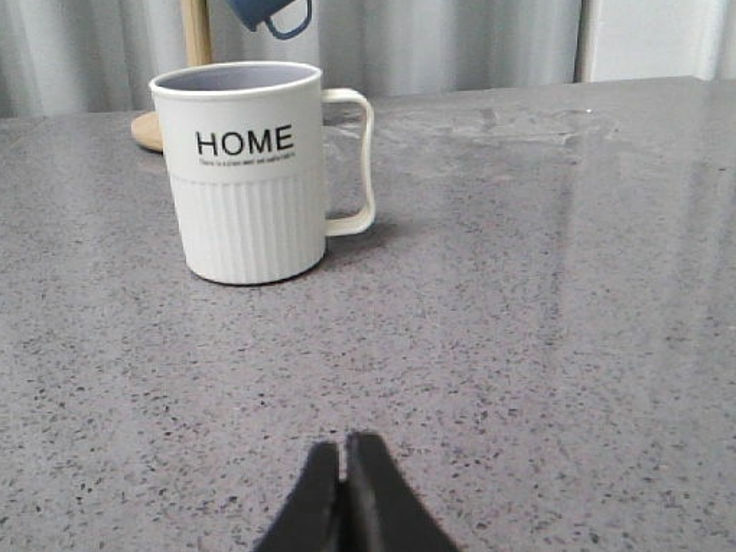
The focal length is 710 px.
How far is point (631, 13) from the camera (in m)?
0.742
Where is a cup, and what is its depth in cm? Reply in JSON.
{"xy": [250, 172], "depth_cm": 33.2}
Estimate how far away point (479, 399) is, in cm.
26.9
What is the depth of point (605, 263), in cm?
37.0
